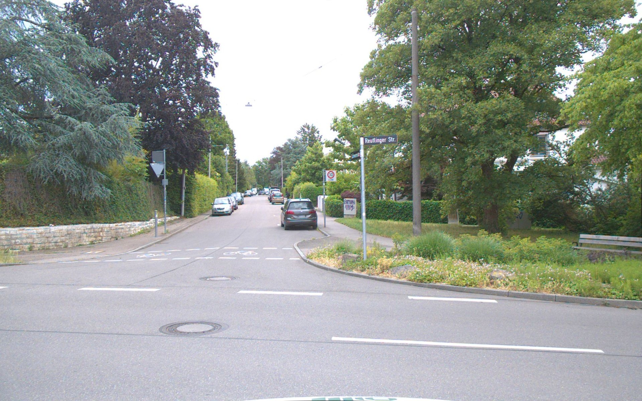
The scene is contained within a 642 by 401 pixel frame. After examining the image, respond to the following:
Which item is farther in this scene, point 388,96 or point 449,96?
point 388,96

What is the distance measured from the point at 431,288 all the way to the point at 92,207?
1872 centimetres

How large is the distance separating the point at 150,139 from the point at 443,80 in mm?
24036

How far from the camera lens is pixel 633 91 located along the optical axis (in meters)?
14.6

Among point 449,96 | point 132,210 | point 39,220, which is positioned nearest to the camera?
point 39,220

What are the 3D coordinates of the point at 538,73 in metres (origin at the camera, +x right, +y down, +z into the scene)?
(7.96, -4.42, 20.26)

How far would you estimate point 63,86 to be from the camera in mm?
21062

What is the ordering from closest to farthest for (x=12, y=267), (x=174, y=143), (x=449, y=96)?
(x=12, y=267) → (x=449, y=96) → (x=174, y=143)

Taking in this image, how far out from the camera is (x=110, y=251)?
2001 centimetres

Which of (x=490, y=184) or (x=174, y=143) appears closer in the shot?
(x=490, y=184)

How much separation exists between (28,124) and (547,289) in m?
20.6

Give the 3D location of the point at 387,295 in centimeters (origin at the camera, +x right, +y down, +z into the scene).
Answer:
(107, 165, 948)

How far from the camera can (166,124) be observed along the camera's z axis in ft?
120

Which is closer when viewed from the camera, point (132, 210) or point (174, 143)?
point (132, 210)

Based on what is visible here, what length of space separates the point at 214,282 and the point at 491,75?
14969mm

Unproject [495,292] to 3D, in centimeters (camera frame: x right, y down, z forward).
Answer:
(309, 167, 989)

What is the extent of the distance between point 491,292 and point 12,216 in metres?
18.5

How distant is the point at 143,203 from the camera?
3336cm

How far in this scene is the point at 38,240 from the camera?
67.3 ft

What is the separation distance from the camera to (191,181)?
144 feet

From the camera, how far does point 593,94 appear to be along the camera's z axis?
1316 centimetres

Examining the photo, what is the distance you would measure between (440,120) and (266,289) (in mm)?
12896

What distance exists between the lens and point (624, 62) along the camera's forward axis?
15.9 meters
